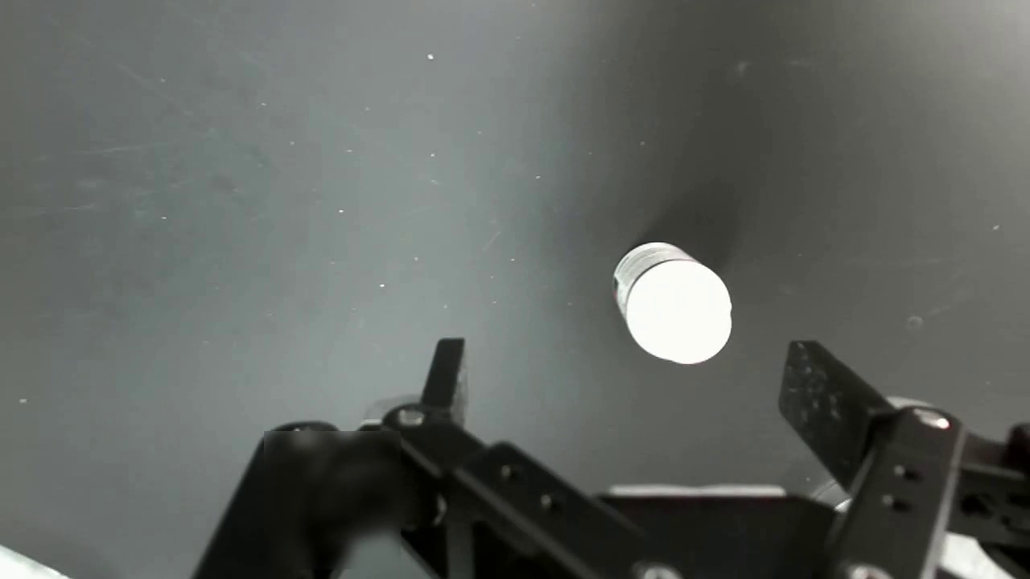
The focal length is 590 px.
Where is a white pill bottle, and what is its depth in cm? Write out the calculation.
Pixel: (675, 307)
Edges: (641, 348), (699, 262)
Apparent size = √((699 − 641)² + (348 − 262)²) = 104 px
Real size ≈ 5.6 cm
Depth = focal length × real size / apparent size = 590 × 5.6 / 104 = 31.8 cm
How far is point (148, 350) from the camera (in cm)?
41.8
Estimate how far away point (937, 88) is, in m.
0.36
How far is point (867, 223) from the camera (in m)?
0.39
